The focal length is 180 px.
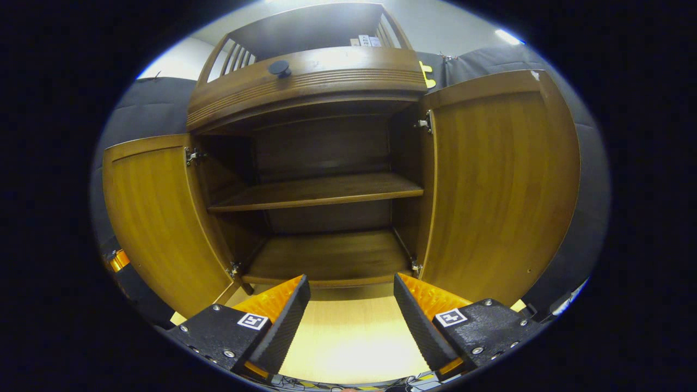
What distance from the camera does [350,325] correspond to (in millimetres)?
355

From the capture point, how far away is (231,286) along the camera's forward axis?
14.03 inches

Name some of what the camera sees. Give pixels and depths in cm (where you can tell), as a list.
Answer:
- shoe cabinet (322, 71): 23.9 cm
- light wooden table (348, 337)

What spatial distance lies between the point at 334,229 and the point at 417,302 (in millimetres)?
635

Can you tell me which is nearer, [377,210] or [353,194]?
[353,194]

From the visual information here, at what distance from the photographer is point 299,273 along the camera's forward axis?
0.462 m

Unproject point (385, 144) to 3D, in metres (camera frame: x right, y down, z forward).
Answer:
(0.130, -0.228, 0.590)

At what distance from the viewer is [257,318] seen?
0.204 ft

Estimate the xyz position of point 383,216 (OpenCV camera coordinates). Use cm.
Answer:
(13.7, 7.4, 69.3)

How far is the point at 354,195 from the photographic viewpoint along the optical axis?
0.332 meters

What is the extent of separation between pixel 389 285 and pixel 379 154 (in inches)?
20.29

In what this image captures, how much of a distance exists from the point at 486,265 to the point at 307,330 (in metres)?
0.469

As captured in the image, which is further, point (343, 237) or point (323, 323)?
point (343, 237)

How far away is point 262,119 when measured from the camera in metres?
0.340

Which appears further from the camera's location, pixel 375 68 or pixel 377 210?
pixel 377 210

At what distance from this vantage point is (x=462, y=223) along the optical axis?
23.2 cm

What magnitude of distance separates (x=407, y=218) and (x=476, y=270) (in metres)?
0.295

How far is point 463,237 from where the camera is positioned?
0.229 meters
